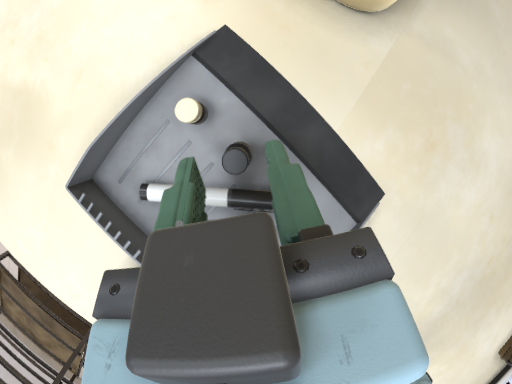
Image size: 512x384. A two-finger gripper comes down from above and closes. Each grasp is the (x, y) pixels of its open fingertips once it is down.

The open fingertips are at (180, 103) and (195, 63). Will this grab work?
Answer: No

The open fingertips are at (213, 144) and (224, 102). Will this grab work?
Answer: No

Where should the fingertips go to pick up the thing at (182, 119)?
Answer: [[188, 135], [204, 91]]

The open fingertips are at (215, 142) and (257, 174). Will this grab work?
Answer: Yes

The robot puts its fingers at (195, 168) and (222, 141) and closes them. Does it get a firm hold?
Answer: No

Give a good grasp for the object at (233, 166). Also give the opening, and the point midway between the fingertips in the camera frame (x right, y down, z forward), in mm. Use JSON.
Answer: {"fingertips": [[215, 144], [260, 169]], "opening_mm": 39, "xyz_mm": [-14, -27, 189]}

